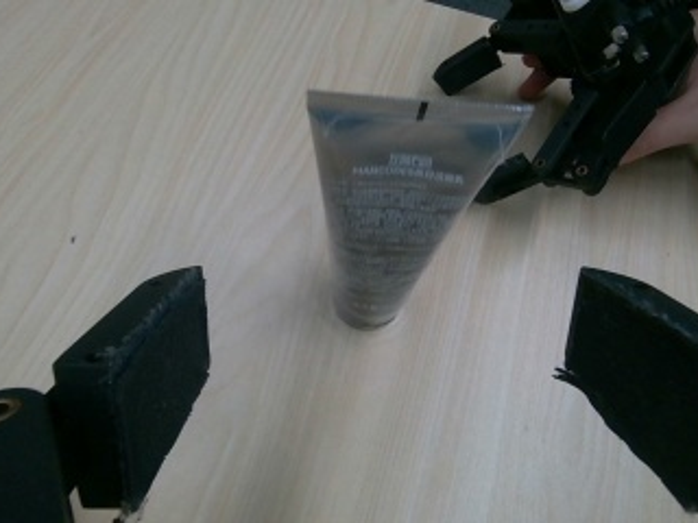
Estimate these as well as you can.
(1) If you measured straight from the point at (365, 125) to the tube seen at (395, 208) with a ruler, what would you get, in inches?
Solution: 1.4
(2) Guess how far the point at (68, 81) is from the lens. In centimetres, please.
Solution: 31.1
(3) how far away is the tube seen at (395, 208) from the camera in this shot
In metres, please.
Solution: 0.158
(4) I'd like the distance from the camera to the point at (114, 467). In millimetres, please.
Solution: 63
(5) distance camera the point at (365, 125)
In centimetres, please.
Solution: 13.1
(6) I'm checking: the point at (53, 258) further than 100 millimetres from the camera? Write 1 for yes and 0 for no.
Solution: 1
